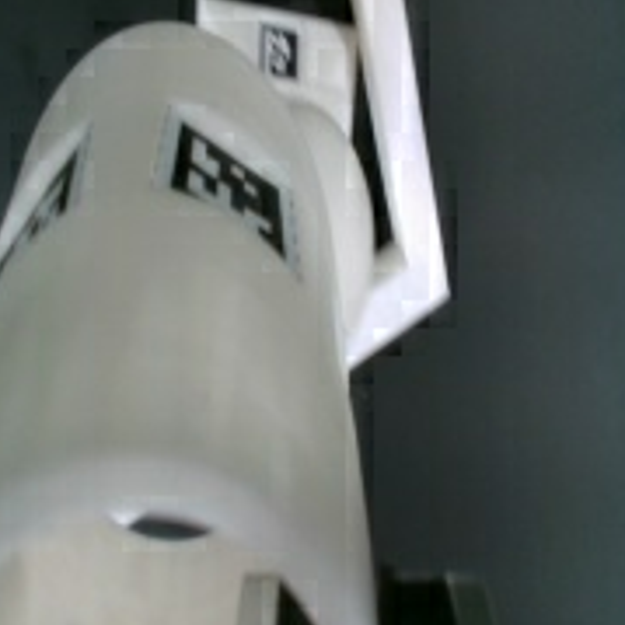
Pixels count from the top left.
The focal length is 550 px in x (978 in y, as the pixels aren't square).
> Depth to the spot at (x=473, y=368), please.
35.6 centimeters
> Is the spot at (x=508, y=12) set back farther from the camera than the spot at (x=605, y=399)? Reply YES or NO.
NO
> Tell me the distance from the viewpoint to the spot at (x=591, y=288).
35.6 centimeters
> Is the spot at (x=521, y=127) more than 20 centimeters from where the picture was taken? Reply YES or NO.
YES
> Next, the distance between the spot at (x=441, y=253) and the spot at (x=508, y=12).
8.9 centimeters
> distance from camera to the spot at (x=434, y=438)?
36.1 centimeters
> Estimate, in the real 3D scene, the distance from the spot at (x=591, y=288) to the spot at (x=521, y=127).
8.1 centimeters
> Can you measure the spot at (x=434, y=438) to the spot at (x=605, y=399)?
12.0 centimeters
